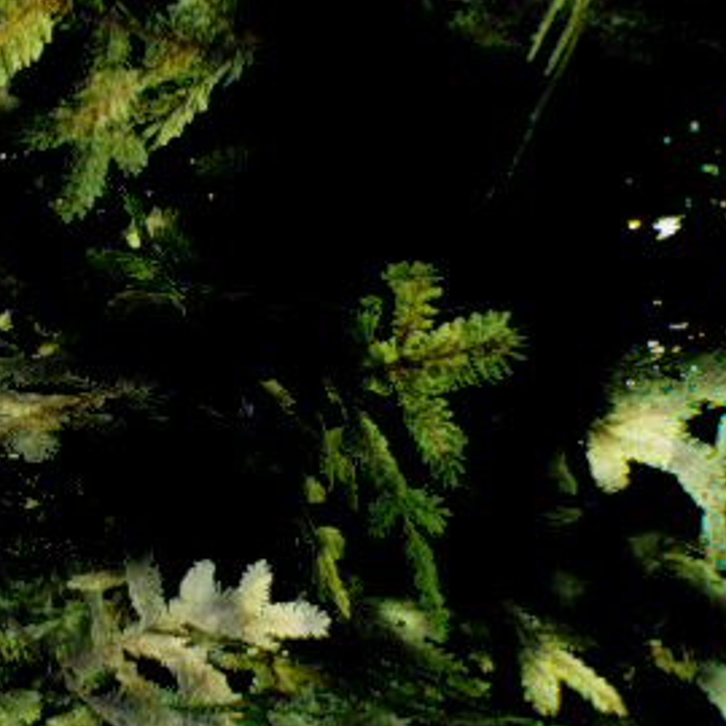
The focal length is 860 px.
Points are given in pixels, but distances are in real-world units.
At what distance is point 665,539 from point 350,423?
1.10m

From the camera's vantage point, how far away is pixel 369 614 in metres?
2.15

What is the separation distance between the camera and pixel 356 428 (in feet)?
4.55

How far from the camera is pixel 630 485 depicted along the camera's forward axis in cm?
258

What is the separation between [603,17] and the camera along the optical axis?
4.12ft

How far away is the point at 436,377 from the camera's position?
118 centimetres

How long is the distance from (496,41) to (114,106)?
0.64 m

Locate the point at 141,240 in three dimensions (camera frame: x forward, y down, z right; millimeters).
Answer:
(1391, -202, -374)

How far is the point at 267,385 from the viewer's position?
1501 millimetres

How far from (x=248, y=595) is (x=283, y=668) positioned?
0.24 meters

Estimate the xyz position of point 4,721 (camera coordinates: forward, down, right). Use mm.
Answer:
(1686, 763, -760)

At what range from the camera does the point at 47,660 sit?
189cm

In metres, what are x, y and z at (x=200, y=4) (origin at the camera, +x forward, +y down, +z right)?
(1.19, -0.50, -0.23)

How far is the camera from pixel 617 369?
1886mm

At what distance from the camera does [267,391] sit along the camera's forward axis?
1.55m

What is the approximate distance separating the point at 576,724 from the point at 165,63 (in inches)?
70.4

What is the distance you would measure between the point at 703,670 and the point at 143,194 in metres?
1.77
